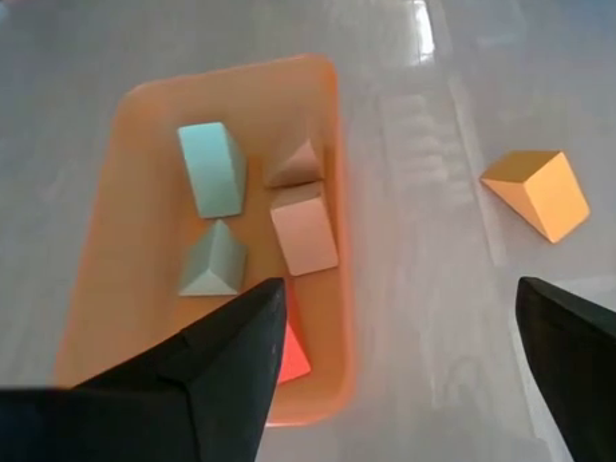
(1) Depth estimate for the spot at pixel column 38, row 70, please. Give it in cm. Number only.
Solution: 41.2
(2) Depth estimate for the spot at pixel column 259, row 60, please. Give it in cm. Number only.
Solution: 34.9
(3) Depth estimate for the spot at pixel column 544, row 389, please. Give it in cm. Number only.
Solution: 8.8
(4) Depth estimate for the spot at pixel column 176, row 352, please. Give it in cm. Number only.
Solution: 7.1
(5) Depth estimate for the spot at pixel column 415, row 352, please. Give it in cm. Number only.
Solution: 22.4
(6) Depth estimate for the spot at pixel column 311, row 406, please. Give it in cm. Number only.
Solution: 21.9
